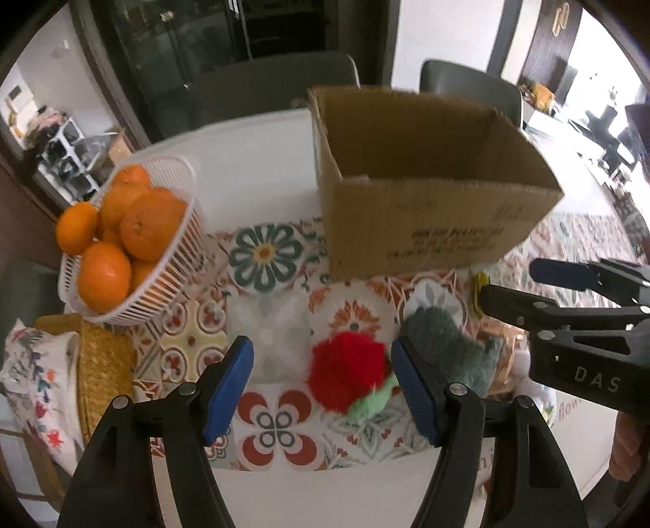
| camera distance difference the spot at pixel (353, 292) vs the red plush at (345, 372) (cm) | 8.7 |
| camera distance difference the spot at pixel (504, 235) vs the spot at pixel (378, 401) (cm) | 3.3 |
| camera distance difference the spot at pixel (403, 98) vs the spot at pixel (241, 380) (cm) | 10.7 |
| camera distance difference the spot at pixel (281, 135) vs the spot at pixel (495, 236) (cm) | 18.7 |
